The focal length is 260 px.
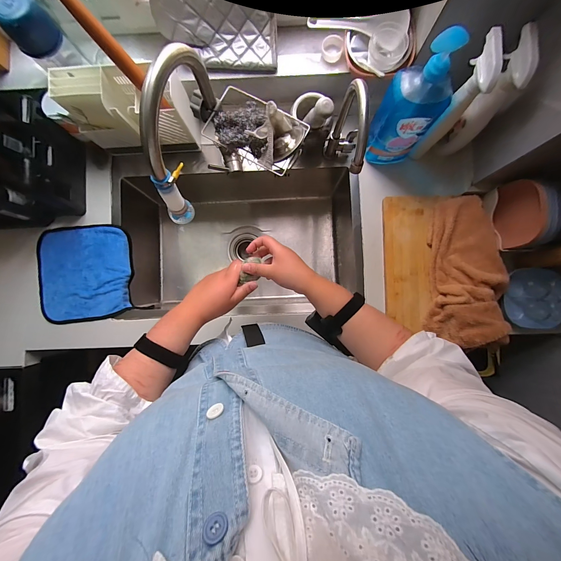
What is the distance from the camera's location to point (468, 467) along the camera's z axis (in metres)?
0.174

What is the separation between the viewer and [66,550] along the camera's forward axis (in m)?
0.162

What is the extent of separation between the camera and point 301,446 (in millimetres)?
186

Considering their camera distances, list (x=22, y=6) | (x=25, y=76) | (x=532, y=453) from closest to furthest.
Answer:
(x=532, y=453) < (x=22, y=6) < (x=25, y=76)

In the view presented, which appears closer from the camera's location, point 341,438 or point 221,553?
point 221,553

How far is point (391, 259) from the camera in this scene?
65.5 centimetres

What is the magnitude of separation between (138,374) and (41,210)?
590 millimetres

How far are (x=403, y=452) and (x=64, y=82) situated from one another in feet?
2.663

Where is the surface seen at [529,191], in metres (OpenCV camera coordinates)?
(0.527, -0.188, 0.549)

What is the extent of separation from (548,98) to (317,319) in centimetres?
56.6

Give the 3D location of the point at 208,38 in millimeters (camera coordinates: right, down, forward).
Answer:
(-153, -519, 557)

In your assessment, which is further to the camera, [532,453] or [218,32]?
[218,32]

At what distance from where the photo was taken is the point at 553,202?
529mm

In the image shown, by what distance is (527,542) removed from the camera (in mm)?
140

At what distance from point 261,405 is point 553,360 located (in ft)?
2.958

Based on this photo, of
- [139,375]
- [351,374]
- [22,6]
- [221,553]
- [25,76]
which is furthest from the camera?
[25,76]

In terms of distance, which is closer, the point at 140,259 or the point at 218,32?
the point at 218,32

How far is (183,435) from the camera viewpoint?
207mm

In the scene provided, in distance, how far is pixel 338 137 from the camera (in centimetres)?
60.6

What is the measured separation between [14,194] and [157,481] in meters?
0.759

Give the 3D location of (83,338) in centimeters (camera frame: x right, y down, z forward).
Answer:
(-56.0, 16.5, 74.0)

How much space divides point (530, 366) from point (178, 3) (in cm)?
124.1

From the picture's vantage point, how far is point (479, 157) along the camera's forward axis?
618 millimetres
